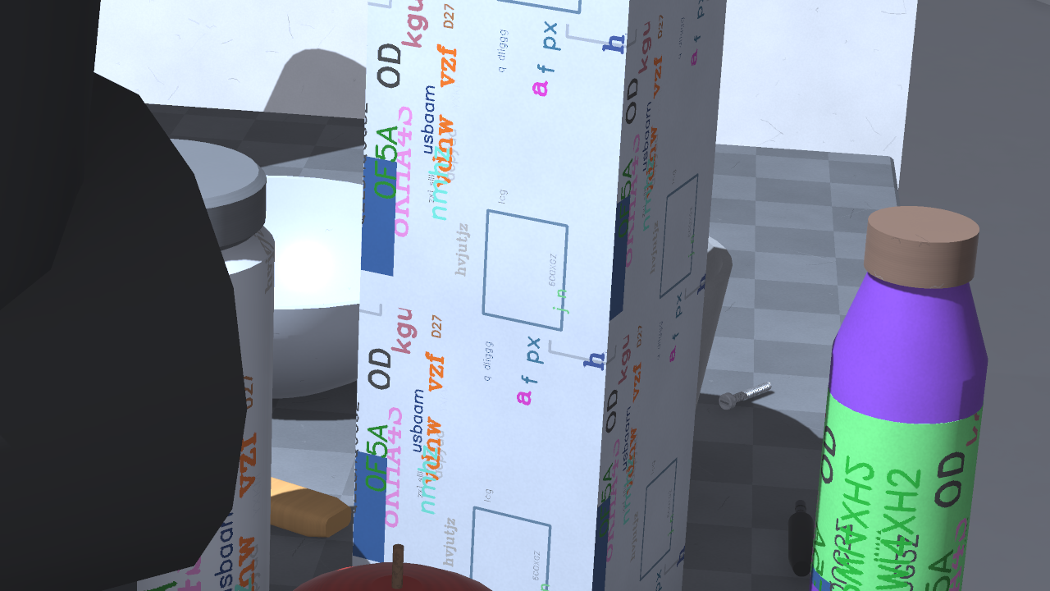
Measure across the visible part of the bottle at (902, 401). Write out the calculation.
True size ≈ 4.2 cm
Endpoints: (827, 394), (982, 410)
Size in the image = √((982 - 827)² + (410 - 394)²) = 156 px
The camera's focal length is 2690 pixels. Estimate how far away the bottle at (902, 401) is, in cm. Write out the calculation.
Distance from the camera = focal length × true size / size in the image = 2690 × 4.2 / 156 = 72.4 cm
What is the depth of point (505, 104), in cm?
67.4
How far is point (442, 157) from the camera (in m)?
0.69
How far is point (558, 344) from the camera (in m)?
0.69
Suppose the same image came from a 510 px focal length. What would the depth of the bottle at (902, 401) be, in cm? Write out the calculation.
Distance from the camera = focal length × true size / size in the image = 510 × 4.2 / 156 = 13.7 cm
